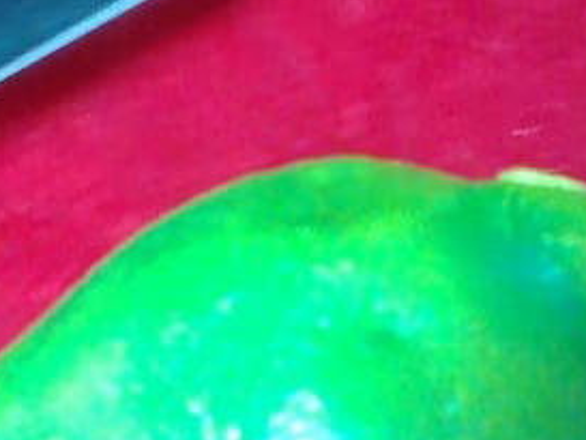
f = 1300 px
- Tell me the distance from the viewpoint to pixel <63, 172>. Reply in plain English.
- Relative to the camera, pixel <63, 172> sits at a depth of 25.6 cm.
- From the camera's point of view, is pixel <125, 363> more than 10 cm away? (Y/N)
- N
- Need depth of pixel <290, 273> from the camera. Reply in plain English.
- Pixel <290, 273> has a depth from the camera of 8.6 cm.
